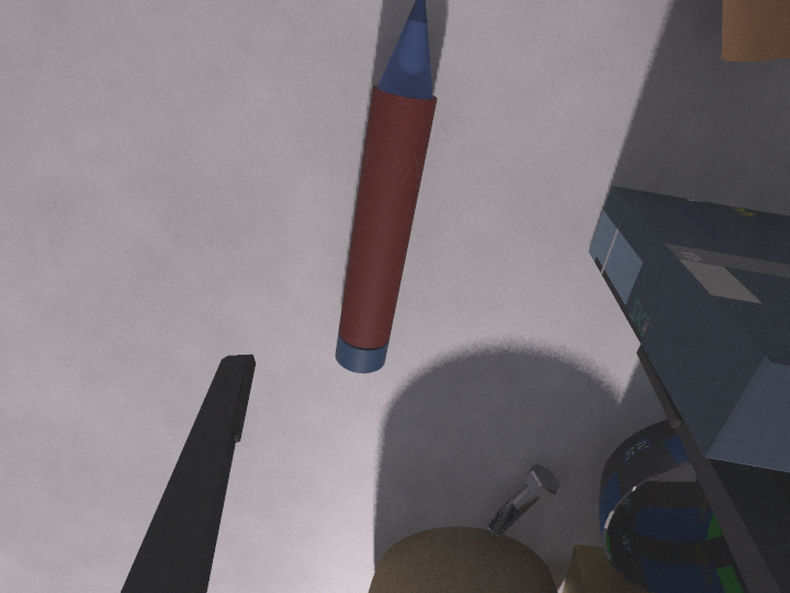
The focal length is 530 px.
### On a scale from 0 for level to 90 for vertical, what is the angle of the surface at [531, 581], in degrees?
84 degrees

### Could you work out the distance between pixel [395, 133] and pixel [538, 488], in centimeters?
14.8 cm

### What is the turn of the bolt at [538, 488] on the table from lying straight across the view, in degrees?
61 degrees

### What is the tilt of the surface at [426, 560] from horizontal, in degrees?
84 degrees

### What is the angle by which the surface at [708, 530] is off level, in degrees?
0 degrees

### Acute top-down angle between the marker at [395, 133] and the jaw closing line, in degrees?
80 degrees

